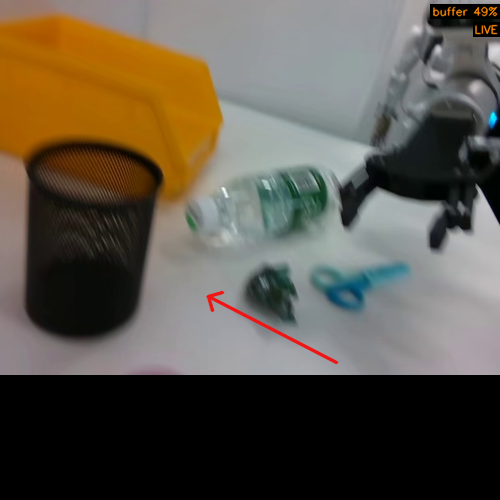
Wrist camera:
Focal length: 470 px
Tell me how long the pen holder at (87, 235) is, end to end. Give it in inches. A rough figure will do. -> 5
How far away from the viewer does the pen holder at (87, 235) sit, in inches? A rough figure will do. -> 11
